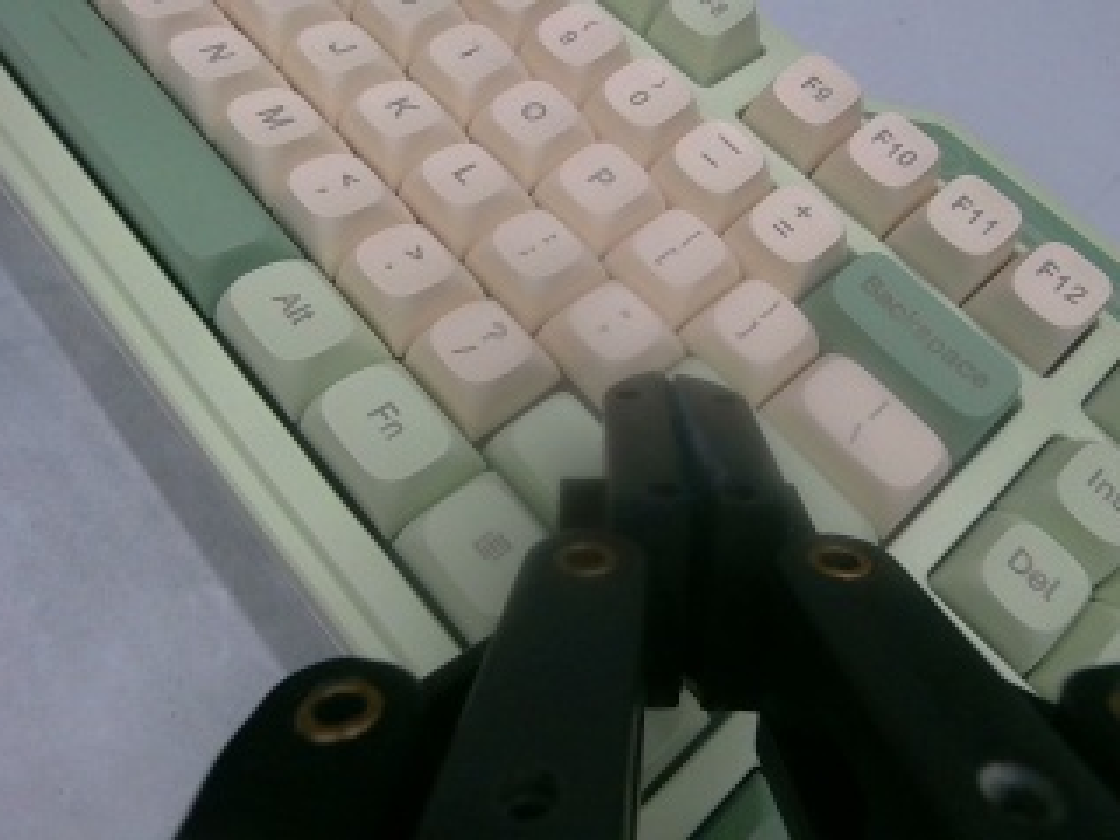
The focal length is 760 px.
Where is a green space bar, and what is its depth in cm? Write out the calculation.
Pixel: (166, 176)
Opposite edges: (86, 164), (168, 98)
Size in the image = √((168 - 86)² + (164 - 98)²) = 105 px
Real size ≈ 1.7 cm
Distance = focal length × real size / size in the image = 760 × 1.7 / 105 = 12.3 cm
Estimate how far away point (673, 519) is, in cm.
7.6
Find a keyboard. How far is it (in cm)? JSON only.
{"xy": [411, 215], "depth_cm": 12.7}
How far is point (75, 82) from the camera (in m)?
0.13
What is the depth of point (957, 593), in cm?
11.1
